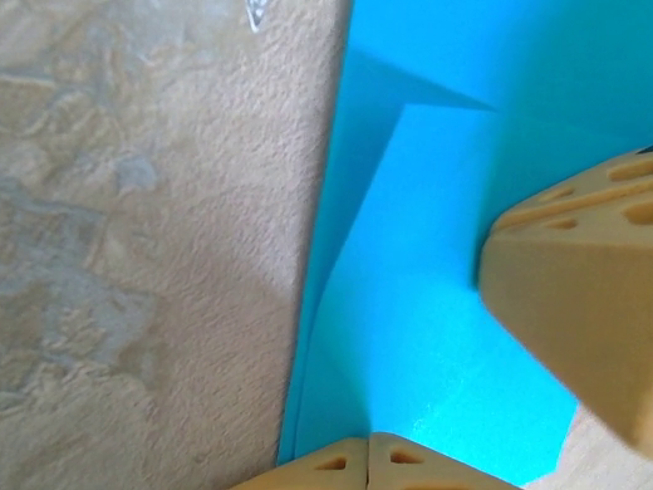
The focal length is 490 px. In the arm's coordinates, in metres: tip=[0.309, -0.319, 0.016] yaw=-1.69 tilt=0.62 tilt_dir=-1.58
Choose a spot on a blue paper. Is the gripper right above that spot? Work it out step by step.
Blue paper: pixel (486, 89)
Spot straight below the gripper: (363, 455)
Offset right in the image ≈ 0.021 m
Offset up in the image ≈ 0.066 m
Image right, in the arm's axes = (cos(yaw), sin(yaw)) = (cos(-1.69), sin(-1.69)) = (-0.119, -0.993)
Image up, in the arm's axes = (-sin(yaw), cos(yaw)) = (0.993, -0.119)
Move = offset right · image right + offset up · image up = 0.021 · (-0.119, -0.993) + 0.066 · (0.993, -0.119) = (0.063, -0.029) m
Target = tip + move = (0.309, -0.319) + (0.063, -0.029) = (0.372, -0.348) m
Distance to move = √(0.063² + (-0.029)²) = 0.069 m
Lined up (within 0.02 m)? 0.069 ≥ 0.02, so no
